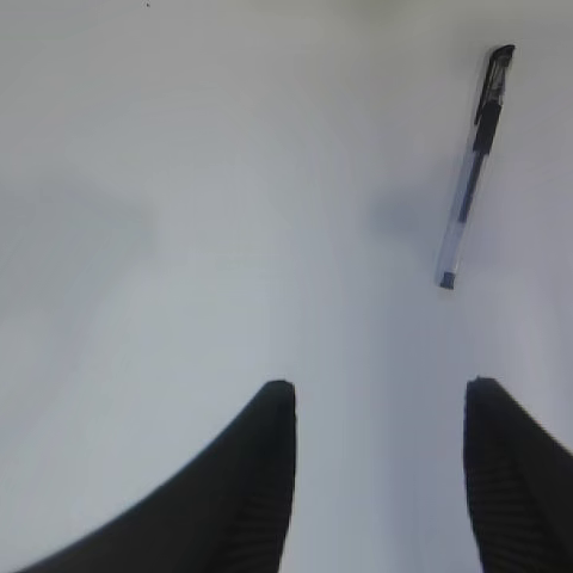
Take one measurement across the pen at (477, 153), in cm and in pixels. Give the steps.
True span ≈ 14.9 cm
Endpoints: (444, 288), (505, 46)
Span in the image = √((505 − 444)² + (288 − 46)²) = 250 px
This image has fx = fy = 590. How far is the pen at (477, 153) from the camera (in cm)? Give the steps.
Depth = focal length × true span / span in the image = 590 × 14.9 / 250 = 35.2 cm
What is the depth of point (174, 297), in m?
0.315
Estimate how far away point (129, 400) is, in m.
0.306
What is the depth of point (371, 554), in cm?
31.4
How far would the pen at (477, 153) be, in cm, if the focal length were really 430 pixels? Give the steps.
Depth = focal length × true span / span in the image = 430 × 14.9 / 250 = 25.6 cm
